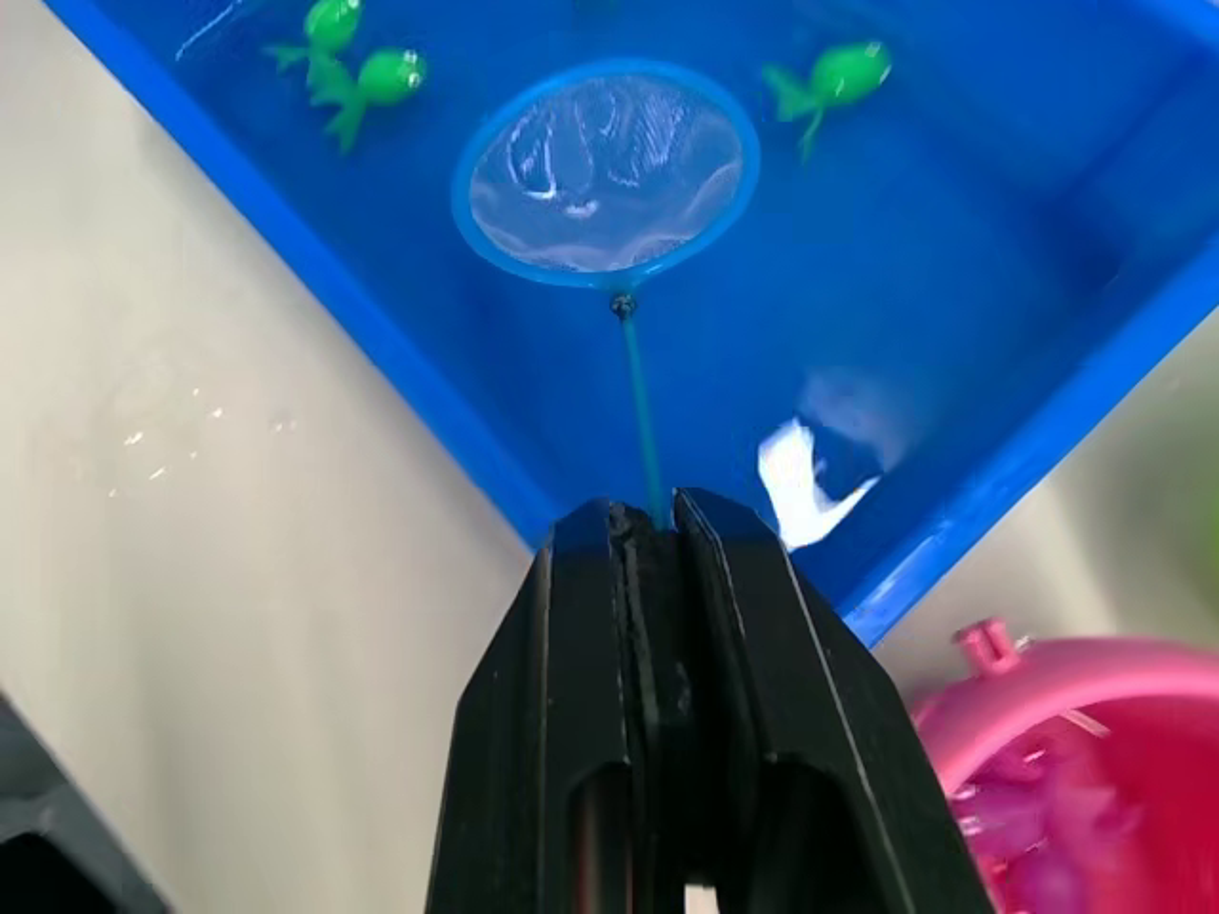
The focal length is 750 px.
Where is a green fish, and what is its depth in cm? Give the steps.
Position in the image: (848, 71)
Opposite edges: (778, 117), (884, 80)
Size in pixels = √((884 - 778)² + (117 - 80)²) = 112 px
Actual size ≈ 3.3 cm
Distance = focal length · actual size / size in pixels = 750 · 3.3 / 112 = 22.1 cm
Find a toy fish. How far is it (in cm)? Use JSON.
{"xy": [328, 39], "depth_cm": 24.7}
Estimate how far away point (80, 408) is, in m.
0.242
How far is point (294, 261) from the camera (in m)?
0.179
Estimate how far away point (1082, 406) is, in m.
0.141
